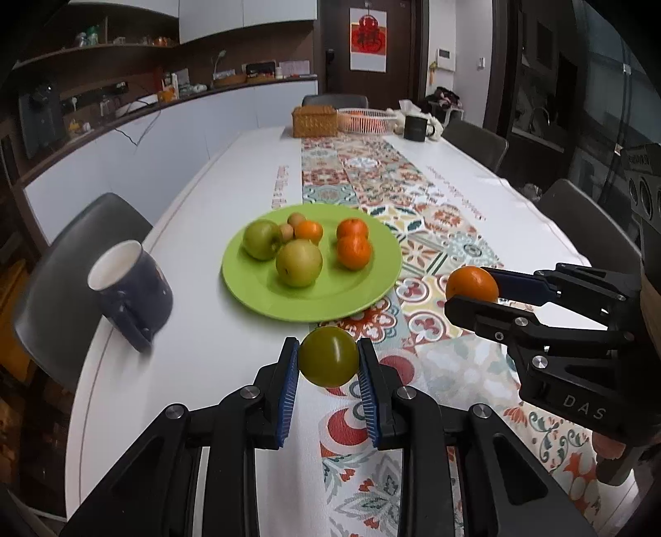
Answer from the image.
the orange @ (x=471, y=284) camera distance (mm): 129
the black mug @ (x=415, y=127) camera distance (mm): 763
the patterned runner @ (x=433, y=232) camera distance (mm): 369
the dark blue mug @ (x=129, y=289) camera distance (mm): 193
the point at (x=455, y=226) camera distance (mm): 383
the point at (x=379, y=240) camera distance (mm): 325
